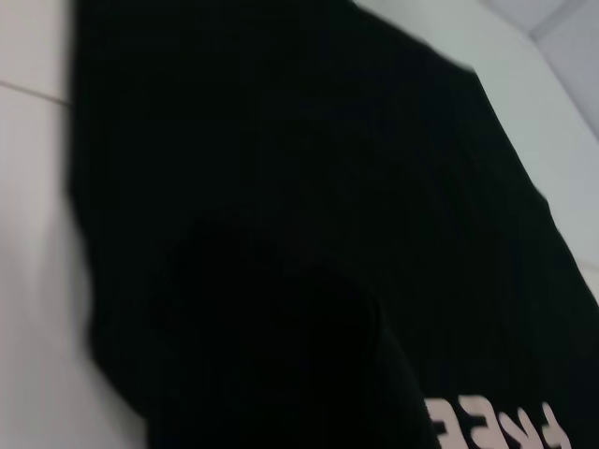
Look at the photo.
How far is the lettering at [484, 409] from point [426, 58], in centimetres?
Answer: 40.2cm
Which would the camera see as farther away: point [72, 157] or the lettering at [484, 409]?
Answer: the lettering at [484, 409]
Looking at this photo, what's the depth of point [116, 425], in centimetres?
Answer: 21.3cm
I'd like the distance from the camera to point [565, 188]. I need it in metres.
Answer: 0.668m
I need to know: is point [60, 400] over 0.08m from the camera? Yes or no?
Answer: yes
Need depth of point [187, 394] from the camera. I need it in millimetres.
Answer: 234mm
